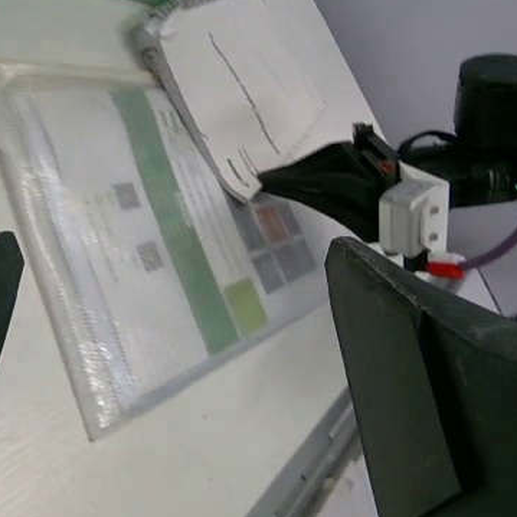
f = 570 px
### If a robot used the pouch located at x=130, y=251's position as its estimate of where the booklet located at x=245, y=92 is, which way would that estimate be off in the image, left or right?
left

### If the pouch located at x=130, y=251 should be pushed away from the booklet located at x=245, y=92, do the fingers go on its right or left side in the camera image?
right

